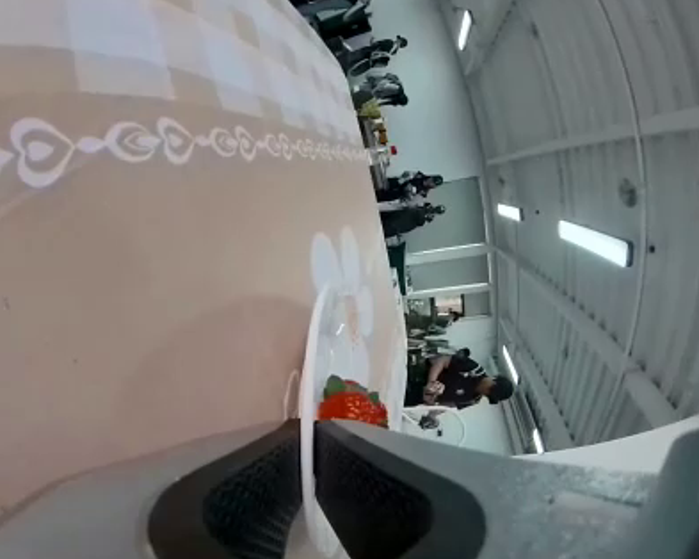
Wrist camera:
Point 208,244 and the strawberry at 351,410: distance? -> approximately 0.11 m
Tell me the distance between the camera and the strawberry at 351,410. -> approximately 0.14 m
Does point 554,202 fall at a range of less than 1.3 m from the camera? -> no
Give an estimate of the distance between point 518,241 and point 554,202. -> approximately 1.32 m
